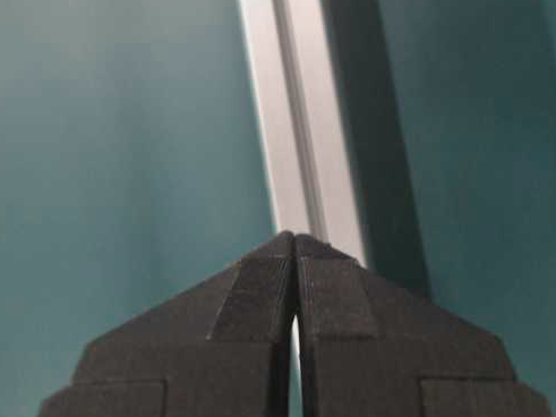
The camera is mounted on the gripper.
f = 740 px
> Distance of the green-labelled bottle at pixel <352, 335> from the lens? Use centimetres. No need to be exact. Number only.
No green-labelled bottle visible
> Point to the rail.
<296, 103>
